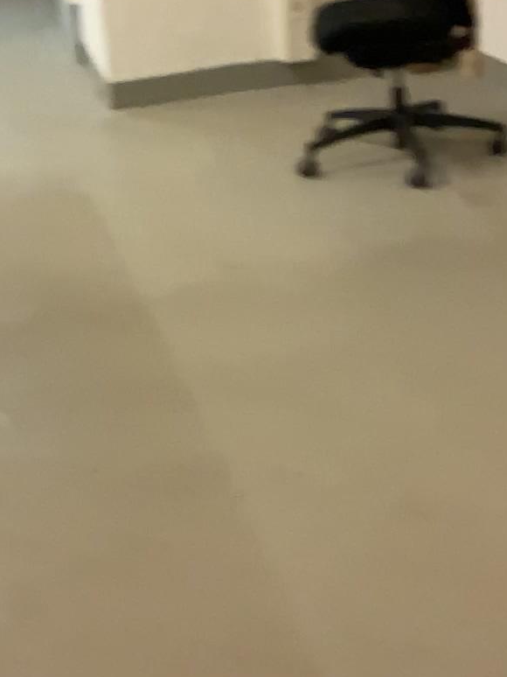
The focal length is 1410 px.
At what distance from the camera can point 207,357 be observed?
344cm

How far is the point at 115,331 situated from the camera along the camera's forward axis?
361 cm

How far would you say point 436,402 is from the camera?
124 inches

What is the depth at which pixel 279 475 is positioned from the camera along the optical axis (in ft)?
9.50

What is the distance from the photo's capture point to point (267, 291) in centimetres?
378

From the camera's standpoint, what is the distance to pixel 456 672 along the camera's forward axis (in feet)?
7.52

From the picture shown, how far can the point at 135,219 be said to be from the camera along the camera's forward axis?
4393mm
